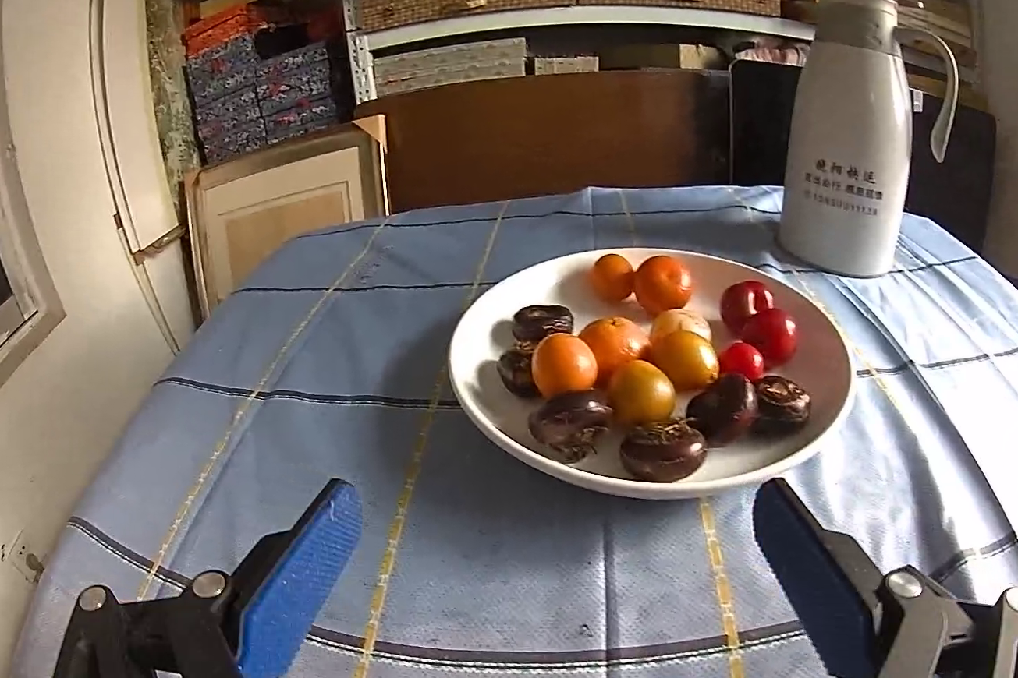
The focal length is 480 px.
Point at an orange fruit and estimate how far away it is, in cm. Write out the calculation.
Location: (565, 363)
Endpoints: (531, 370), (593, 356)
Size in the image = √((593 − 531)² + (370 − 356)²) = 64 px
Actual size ≈ 3.4 cm
Distance = focal length × actual size / size in the image = 480 × 3.4 / 64 = 25.5 cm
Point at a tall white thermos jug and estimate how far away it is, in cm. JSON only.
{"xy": [846, 174], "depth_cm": 37.6}
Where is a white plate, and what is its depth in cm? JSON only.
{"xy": [821, 363], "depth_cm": 27.7}
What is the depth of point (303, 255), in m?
0.542
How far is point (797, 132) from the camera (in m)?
0.409
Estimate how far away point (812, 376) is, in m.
0.277
